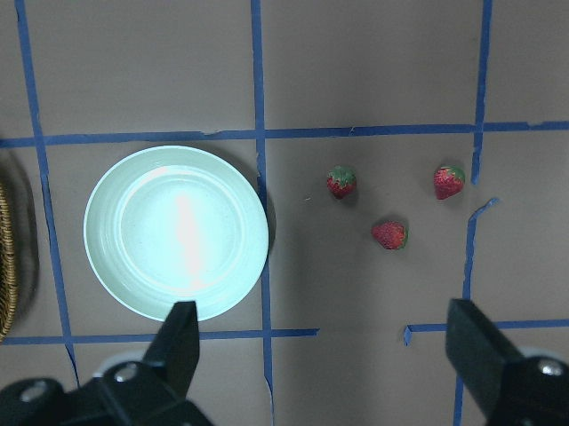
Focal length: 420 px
3D dist the spot at pixel [514, 208] to the spot at pixel [18, 366] (cm)	60.3
measured depth of the spot at pixel [116, 266] (cm)	45.3
the spot at pixel [223, 384] observed depth (cm)	50.3
estimated 3D distance, the spot at pixel [223, 384] to the spot at pixel [77, 136] (cm)	32.9
the spot at pixel [77, 136] camera depth (cm)	43.6
true distance the spot at pixel [116, 266] to the spot at pixel [401, 171] (cm)	32.7
